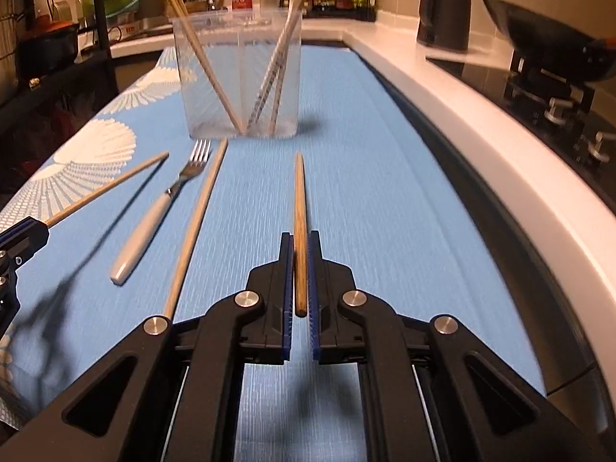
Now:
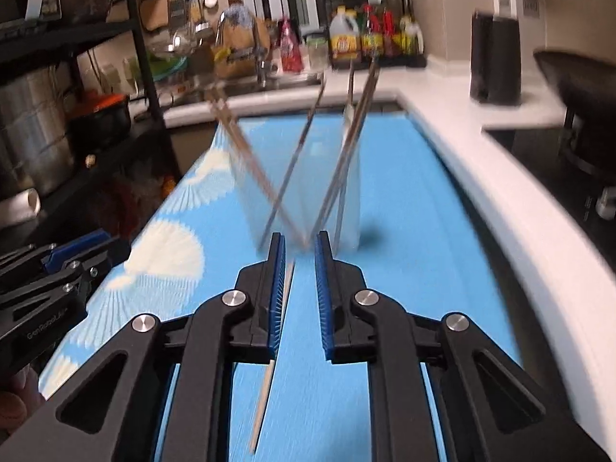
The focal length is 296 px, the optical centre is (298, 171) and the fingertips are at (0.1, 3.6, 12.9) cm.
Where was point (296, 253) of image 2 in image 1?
[232, 135]
